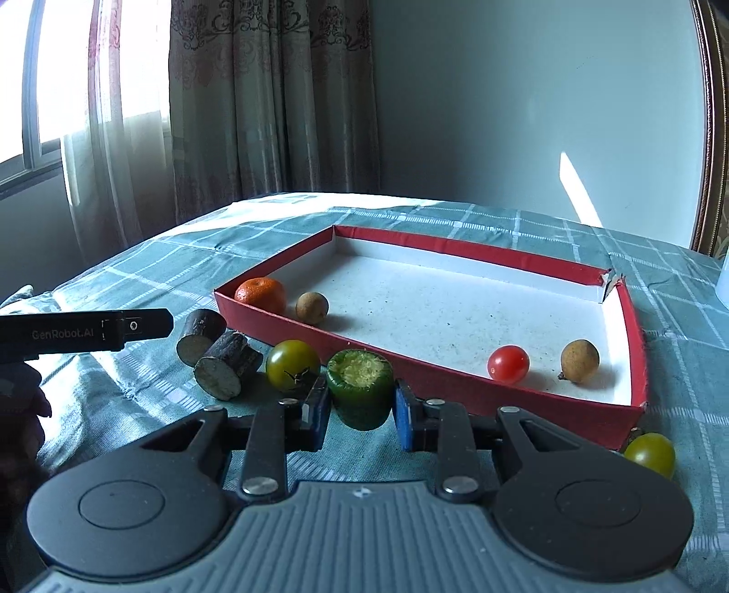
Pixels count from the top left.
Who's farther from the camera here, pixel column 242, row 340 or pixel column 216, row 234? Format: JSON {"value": "pixel column 216, row 234"}
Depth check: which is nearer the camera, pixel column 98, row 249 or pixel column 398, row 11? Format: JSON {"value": "pixel column 98, row 249"}
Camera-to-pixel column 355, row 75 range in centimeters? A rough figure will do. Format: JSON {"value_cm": 115}
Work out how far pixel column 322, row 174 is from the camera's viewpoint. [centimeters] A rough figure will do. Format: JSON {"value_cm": 117}
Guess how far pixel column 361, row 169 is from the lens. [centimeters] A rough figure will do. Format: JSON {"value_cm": 133}
